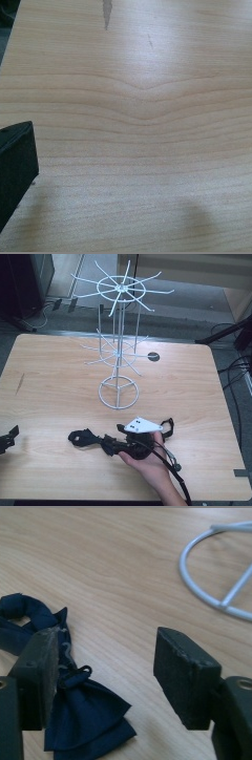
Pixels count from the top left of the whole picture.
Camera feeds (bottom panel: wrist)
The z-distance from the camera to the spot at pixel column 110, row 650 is 16.8 cm.
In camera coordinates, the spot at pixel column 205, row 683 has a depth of 7.9 cm.
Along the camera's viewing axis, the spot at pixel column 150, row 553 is 23.9 cm out.
